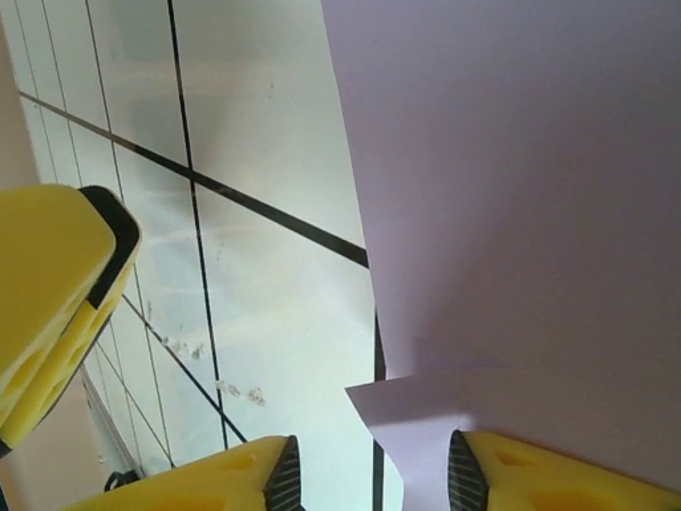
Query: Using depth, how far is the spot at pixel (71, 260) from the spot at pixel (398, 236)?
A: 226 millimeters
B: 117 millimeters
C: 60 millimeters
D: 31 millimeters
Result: C
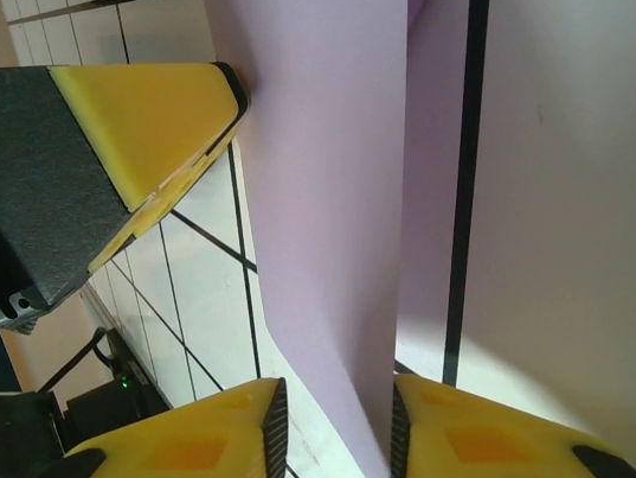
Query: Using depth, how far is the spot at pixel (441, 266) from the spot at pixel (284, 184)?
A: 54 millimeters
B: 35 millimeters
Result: A
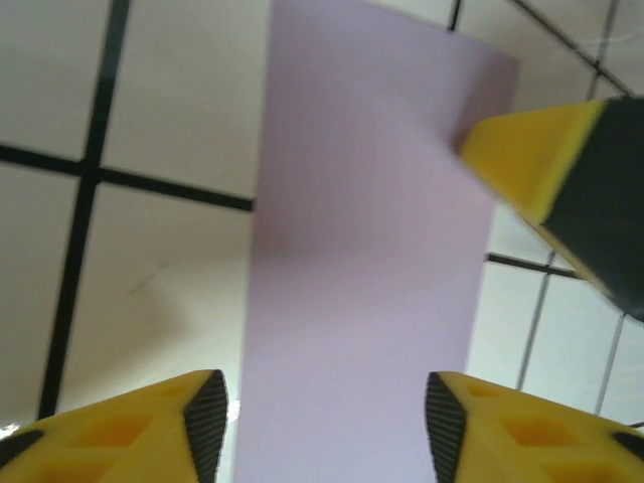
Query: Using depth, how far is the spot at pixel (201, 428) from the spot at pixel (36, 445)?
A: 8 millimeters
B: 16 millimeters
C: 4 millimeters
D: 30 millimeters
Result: D
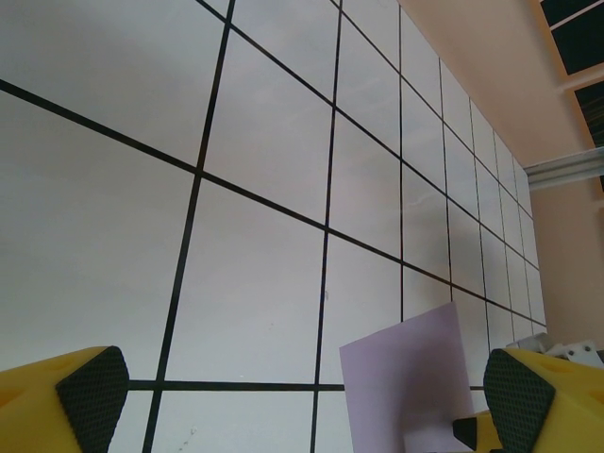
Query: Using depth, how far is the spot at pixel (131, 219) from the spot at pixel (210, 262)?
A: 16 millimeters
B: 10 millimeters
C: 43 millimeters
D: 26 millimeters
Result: C
